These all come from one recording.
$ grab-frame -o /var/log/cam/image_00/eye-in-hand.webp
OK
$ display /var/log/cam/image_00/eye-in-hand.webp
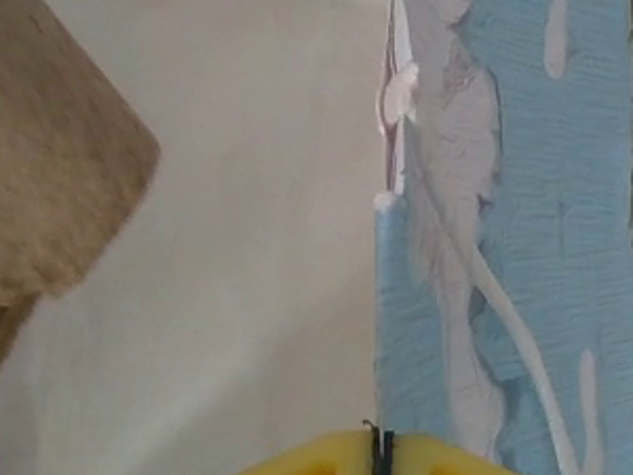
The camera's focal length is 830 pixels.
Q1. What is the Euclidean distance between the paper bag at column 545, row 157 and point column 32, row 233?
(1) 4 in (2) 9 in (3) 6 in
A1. (1)

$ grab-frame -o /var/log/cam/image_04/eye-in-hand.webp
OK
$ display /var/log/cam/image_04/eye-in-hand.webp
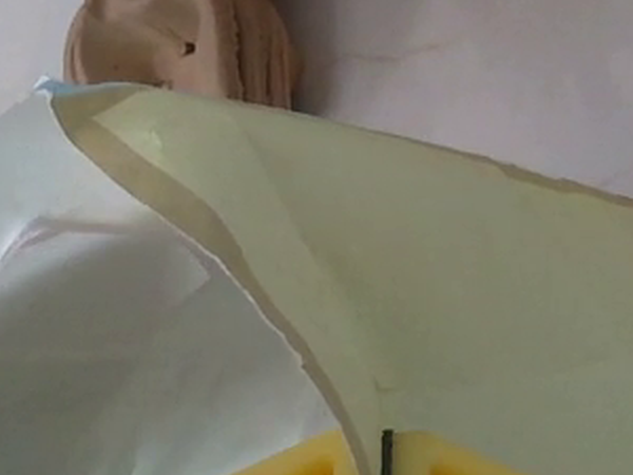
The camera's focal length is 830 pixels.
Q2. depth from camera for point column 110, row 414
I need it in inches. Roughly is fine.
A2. 6 in

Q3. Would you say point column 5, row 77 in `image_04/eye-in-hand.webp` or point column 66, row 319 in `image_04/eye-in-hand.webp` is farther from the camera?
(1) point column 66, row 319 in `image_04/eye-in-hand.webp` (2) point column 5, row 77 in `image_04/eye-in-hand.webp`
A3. (2)

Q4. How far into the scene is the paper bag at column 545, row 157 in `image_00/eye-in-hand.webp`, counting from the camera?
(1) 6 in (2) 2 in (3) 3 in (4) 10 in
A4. (1)

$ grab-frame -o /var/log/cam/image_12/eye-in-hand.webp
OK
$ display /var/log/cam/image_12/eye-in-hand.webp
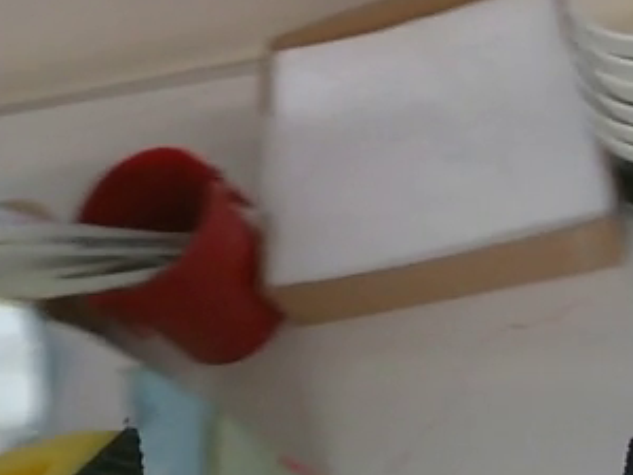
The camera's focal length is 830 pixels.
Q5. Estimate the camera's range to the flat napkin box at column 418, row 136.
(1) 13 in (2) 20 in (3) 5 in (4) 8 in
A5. (2)

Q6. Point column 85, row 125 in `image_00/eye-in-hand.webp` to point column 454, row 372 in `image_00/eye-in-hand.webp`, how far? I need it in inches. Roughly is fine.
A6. 2 in

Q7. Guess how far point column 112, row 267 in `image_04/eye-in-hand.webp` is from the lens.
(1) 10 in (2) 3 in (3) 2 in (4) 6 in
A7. (4)

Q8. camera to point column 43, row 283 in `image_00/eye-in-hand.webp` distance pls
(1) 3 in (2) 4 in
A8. (2)

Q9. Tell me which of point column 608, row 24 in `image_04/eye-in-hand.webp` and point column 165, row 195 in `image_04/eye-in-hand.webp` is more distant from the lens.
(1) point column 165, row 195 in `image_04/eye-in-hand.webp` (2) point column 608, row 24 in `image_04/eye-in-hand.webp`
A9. (2)

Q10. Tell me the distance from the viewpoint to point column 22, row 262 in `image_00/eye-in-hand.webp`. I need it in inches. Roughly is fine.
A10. 4 in

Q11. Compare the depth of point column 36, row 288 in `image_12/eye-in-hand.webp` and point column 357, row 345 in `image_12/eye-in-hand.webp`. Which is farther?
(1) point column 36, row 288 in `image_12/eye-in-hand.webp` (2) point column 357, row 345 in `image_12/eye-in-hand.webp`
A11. (2)

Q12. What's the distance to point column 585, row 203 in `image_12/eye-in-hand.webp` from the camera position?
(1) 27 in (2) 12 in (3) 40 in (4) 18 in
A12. (4)

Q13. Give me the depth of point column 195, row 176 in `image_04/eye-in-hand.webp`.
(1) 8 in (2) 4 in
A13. (2)

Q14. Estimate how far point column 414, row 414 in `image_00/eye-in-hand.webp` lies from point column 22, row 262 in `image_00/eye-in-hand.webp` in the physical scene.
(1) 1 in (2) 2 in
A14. (2)

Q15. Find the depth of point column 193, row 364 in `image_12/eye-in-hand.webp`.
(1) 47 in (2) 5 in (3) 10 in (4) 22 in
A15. (4)

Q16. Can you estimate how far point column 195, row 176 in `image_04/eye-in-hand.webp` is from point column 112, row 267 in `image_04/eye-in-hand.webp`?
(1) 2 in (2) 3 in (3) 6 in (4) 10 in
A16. (1)

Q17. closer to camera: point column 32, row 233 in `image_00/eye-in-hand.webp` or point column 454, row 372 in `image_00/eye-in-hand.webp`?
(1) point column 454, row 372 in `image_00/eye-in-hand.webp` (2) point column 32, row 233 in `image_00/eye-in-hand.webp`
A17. (2)

